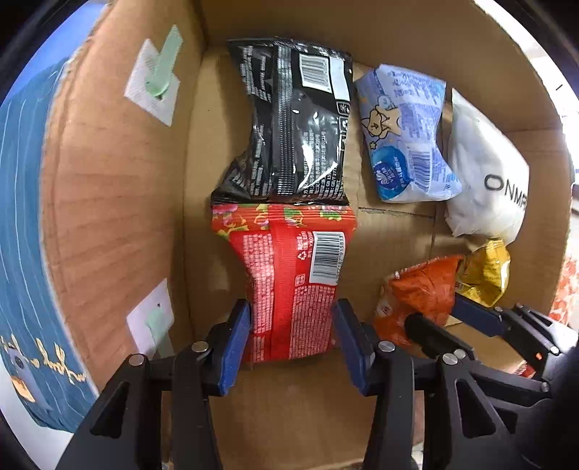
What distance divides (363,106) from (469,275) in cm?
16.0

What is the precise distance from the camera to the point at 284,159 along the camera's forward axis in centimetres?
10.6

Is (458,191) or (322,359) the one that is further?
(322,359)

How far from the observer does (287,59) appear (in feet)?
0.319

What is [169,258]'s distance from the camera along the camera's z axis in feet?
0.365

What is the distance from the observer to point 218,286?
144 mm

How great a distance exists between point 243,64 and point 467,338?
0.303 metres

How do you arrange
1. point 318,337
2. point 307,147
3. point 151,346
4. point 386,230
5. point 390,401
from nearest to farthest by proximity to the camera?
point 390,401
point 151,346
point 307,147
point 318,337
point 386,230

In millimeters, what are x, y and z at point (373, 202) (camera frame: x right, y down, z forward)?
(58, -31, 149)

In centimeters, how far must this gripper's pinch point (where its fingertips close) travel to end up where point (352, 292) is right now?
5.6

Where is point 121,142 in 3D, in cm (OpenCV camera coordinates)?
(-6.2, -3.7, 5.6)

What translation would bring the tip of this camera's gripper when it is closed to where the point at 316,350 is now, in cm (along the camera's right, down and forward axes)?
(1.7, 3.4, 0.3)

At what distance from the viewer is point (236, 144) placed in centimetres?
12.6

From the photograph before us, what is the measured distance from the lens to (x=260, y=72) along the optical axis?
0.095m

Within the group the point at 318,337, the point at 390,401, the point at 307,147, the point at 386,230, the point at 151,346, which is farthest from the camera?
the point at 386,230

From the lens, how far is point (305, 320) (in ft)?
0.404

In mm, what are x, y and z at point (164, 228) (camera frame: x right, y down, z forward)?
(-67, -9, 104)

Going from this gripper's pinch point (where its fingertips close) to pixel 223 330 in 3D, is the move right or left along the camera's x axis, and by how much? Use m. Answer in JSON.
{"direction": "left", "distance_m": 0.029}

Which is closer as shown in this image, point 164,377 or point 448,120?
point 164,377

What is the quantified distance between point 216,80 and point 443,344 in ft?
0.702

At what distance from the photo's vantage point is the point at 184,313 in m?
0.132

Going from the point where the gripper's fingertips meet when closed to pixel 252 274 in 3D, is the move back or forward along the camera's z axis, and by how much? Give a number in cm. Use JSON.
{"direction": "back", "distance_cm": 2.4}

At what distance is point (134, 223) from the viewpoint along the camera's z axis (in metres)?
0.075

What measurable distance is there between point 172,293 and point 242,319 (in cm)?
5.0

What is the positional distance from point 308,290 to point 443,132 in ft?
0.572

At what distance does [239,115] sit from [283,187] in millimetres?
62

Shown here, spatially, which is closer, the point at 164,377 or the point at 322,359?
the point at 164,377
